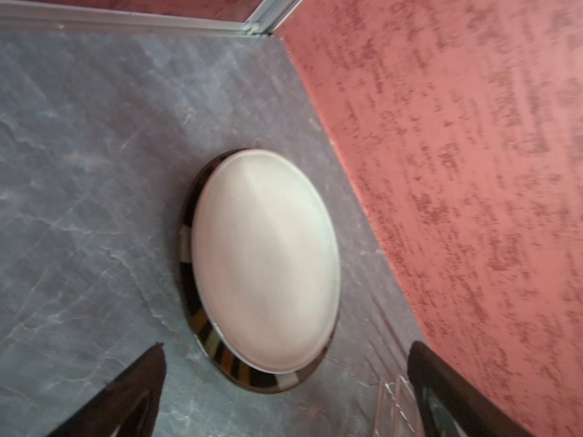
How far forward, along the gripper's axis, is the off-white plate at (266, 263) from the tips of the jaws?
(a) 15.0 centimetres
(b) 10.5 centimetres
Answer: a
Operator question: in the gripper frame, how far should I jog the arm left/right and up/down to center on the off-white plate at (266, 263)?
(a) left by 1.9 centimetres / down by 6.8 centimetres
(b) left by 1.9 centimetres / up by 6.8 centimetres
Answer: a
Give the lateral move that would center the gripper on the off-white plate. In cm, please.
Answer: left by 1.9 centimetres
